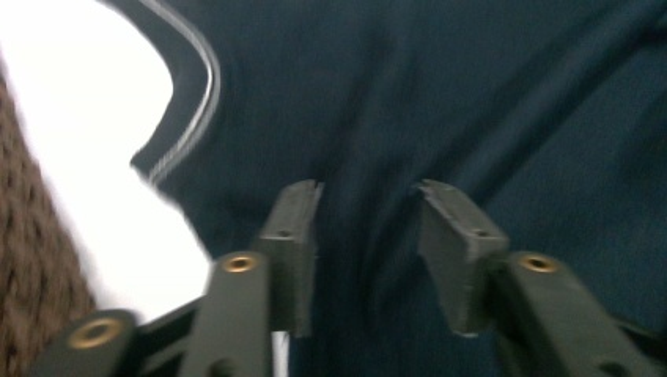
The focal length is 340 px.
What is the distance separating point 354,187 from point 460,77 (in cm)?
9.9

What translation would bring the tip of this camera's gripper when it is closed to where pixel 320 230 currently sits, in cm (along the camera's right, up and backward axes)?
(-1.6, -1.2, -4.4)

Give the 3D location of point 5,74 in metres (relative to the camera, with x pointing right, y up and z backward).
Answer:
(-0.204, 0.071, -0.211)

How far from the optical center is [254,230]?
0.518 feet

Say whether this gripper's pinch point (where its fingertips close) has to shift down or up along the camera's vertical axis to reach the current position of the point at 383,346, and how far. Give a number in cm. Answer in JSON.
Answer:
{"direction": "down", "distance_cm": 4.9}

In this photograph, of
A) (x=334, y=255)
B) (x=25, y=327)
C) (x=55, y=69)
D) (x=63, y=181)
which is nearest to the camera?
(x=25, y=327)

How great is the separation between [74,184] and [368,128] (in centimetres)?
15.5

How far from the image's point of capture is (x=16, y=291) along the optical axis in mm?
100

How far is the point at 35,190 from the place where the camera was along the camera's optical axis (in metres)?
0.150

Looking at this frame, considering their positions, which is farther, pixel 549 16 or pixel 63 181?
pixel 549 16

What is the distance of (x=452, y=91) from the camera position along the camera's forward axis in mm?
196

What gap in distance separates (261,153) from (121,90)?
0.333 feet

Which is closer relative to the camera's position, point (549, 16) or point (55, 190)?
point (55, 190)

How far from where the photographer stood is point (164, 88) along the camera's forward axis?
0.670ft

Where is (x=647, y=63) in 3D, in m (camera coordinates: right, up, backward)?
(0.186, 0.074, -0.202)

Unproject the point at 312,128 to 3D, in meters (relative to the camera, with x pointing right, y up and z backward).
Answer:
(-0.012, 0.033, -0.187)

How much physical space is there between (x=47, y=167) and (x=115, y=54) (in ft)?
0.288

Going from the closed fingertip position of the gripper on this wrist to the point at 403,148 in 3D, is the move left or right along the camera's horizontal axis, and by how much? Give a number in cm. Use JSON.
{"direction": "right", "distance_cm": 2.6}

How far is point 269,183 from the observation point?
170 millimetres

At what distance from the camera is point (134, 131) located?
0.189m

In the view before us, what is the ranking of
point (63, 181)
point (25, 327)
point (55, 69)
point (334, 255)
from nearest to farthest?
1. point (25, 327)
2. point (334, 255)
3. point (63, 181)
4. point (55, 69)

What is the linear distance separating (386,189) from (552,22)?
0.571 ft

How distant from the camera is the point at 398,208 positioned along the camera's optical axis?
0.161m

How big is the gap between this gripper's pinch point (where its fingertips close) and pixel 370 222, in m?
0.046

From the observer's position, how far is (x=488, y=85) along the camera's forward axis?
0.642ft

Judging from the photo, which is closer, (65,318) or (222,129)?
(65,318)

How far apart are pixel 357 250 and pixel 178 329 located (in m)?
0.097
